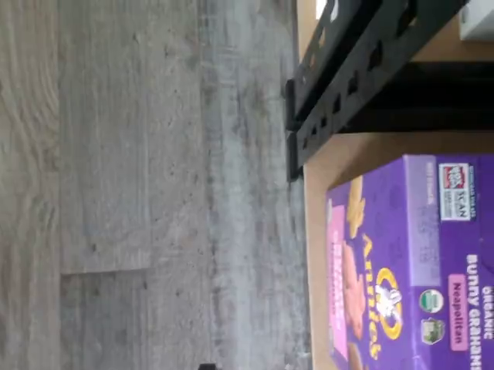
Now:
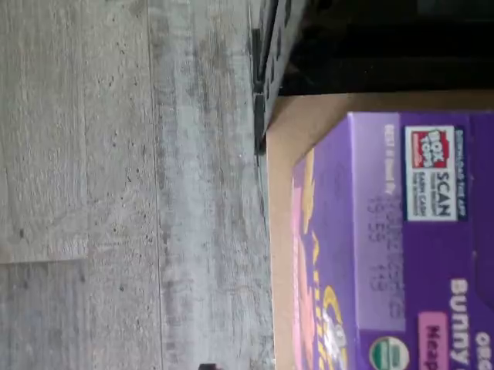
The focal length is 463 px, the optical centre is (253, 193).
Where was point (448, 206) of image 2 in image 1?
[465, 211]
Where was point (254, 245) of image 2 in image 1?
[287, 257]
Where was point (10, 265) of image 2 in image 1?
[84, 275]
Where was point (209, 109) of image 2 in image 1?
[249, 144]
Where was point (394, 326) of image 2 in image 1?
[434, 283]
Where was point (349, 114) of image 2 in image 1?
[404, 156]
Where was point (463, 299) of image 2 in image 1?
[475, 266]
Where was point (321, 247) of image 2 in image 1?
[374, 243]
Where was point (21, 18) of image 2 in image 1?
[95, 69]
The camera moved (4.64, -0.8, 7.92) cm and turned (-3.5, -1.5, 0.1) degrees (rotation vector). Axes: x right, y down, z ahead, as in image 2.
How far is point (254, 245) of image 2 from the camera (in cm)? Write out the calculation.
In image 1: (287, 257)
Lens distortion: small
Without the rotation = (287, 257) rotated by (3.5, 1.5, -0.1) degrees = (299, 228)
Disparity in x = 299 − 254 = 45 px
Pixels from centre = 299 − 253 = 46 px
Depth = (focal length × move right − pixels from centre × move ahead) / disparity = (463 × 4.64 − 46 × 7.92) / 45 = (2148.32 − 364.32) / 45 = 1784 / 45 = 39.6 cm
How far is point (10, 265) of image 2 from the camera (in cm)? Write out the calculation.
In image 1: (84, 275)
Lens distortion: small
Without the rotation = (84, 275) rotated by (3.5, 1.5, -0.1) degrees = (99, 246)
Disparity in x = 99 − 10 = 89 px
Pixels from centre = 99 − 253 = -154 px
Depth = (focal length × move right − pixels from centre × move ahead) / disparity = (463 × 4.64 − (-154) × 7.92) / 89 = (2148.32 − (-1219.68)) / 89 = 3368 / 89 = 37.8 cm
